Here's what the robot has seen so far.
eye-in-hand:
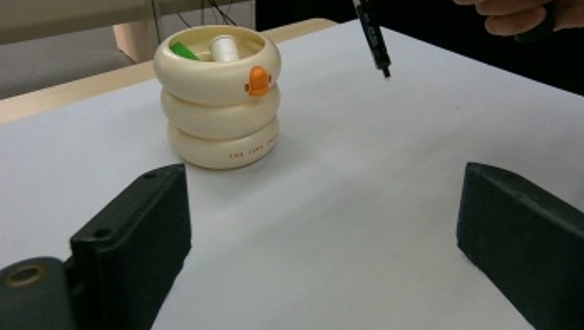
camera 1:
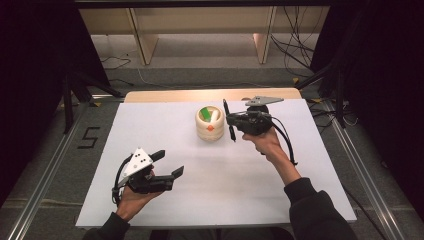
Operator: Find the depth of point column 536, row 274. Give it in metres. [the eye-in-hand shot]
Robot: approximately 0.073 m
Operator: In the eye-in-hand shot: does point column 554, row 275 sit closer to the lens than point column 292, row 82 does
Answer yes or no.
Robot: yes
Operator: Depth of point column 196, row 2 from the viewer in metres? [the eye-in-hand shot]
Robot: approximately 1.750 m
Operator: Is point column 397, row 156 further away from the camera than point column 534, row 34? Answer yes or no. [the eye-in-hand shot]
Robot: yes
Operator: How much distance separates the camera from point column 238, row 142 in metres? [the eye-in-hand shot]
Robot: approximately 0.302 m
